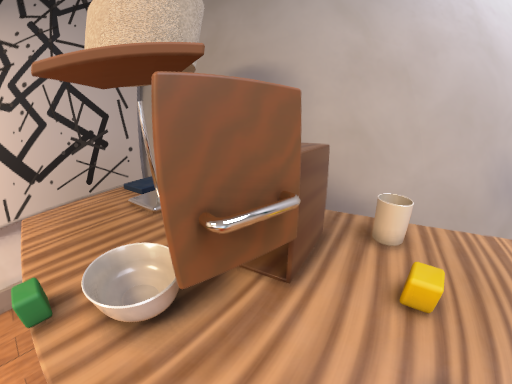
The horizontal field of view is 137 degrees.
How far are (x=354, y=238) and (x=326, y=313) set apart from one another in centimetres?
23.6

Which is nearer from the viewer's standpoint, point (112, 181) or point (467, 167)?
point (467, 167)

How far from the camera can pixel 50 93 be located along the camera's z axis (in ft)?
2.765

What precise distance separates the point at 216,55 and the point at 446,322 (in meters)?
1.462

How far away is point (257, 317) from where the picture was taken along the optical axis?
9.75 inches

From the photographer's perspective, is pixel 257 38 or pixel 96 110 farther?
pixel 96 110

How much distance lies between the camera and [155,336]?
0.667ft

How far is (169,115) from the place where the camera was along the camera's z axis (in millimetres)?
134

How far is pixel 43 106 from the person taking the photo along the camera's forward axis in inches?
32.44

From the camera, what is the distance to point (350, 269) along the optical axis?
33.4 centimetres

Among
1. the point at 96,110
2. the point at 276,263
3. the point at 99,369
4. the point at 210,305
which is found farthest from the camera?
the point at 96,110

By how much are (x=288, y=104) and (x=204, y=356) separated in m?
0.287

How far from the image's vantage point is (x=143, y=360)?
166 millimetres

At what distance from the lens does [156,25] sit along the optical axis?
0.370m

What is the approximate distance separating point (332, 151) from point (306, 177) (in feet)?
2.353

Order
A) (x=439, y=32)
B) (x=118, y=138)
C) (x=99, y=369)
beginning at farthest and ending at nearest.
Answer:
(x=118, y=138), (x=439, y=32), (x=99, y=369)

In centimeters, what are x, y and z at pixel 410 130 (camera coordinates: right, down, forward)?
(65.8, -26.2, 72.1)

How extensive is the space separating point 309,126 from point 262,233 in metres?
0.855

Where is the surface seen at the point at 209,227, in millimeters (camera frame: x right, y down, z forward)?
(-34, 26, 153)

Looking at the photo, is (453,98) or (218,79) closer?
(218,79)

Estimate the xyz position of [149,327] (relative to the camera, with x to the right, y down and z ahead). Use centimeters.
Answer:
(-13.8, 17.6, 21.5)

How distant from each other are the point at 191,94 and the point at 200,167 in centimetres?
5.6

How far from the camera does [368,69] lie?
2.427 ft
